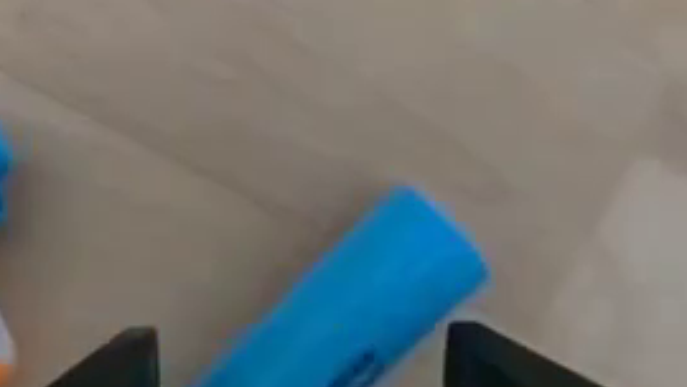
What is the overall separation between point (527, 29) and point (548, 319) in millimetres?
42

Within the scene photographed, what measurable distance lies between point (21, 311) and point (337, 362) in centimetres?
4.5

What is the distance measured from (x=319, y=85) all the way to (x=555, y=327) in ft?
0.16

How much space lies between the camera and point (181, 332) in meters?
0.12

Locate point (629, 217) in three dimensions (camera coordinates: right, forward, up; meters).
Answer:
(0.041, 0.128, -0.004)

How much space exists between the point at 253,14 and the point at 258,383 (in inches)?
2.00

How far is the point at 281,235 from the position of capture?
118 mm

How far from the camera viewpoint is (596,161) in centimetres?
12.6

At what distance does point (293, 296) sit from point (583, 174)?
4.7 cm

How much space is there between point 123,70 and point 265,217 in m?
0.03

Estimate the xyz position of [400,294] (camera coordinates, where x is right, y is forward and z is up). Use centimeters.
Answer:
(0.7, 10.9, -1.3)

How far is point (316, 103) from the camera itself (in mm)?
118

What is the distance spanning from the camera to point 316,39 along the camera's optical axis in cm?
11.7

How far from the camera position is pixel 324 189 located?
119mm

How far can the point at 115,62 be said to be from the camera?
0.369 ft

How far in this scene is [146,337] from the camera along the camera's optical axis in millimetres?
99

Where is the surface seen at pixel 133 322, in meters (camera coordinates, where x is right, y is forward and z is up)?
(-0.030, 0.114, -0.018)

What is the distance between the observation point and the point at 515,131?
0.406ft
